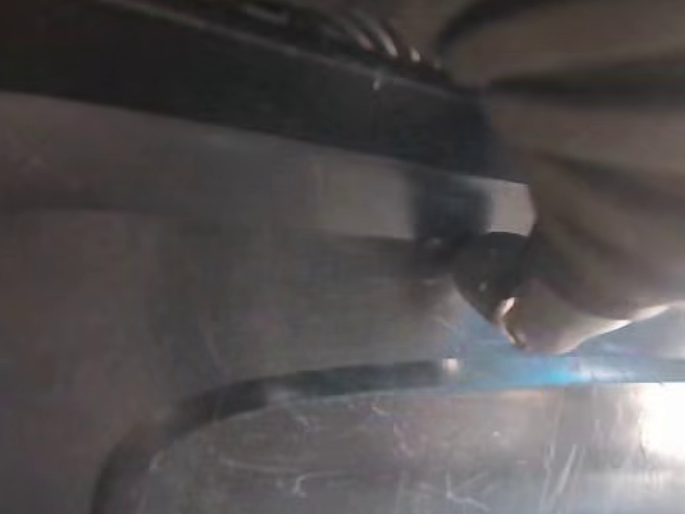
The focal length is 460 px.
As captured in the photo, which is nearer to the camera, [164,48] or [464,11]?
[464,11]

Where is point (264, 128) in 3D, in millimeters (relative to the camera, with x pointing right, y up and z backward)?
(-13, 21, -84)

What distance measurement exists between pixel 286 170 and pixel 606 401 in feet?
0.271

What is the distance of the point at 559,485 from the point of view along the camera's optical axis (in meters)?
0.089

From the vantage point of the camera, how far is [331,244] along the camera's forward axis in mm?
88

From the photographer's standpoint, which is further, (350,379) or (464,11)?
(350,379)

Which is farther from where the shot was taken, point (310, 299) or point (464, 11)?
point (310, 299)

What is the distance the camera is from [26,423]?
0.246 feet

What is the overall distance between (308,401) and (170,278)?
32 millimetres

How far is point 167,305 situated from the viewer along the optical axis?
82 mm

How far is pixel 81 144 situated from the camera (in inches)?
3.16

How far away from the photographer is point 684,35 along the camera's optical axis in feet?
0.107

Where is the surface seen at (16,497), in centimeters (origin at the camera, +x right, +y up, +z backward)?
(-4.9, -3.6, -7.3)

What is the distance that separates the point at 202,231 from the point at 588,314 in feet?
0.209

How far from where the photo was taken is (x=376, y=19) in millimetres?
57

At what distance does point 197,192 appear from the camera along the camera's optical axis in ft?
0.272

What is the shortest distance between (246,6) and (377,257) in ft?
0.142

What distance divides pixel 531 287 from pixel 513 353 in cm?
3.0

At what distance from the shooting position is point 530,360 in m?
0.092

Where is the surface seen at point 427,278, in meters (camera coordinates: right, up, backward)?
(0.017, -0.004, -0.090)
